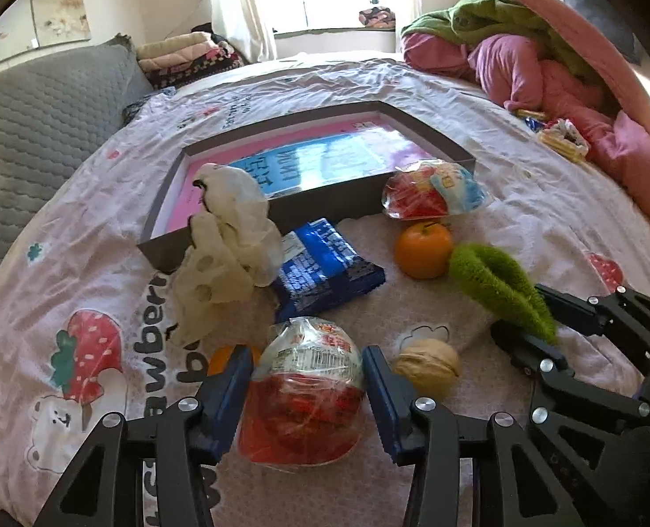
The scene depth at the surface at (390, 417) is 0.071 meters.
The z-distance from the camera to the surface at (401, 72) is 0.624 meters.
The z-distance from the camera to the surface at (194, 208) is 0.261 meters.
